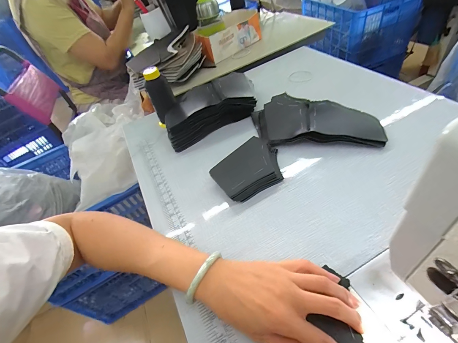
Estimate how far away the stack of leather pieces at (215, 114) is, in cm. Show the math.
Opposite edges: (167, 130), (253, 85)
Physical size ~ 20.8 cm
Apparent size = sqrt((253 - 167)**2 + (130 - 85)**2) = 97 px
Focal length ~ 240 px
Depth = focal length * physical size / apparent size = 240 * 20.8 / 97 = 51.5 cm
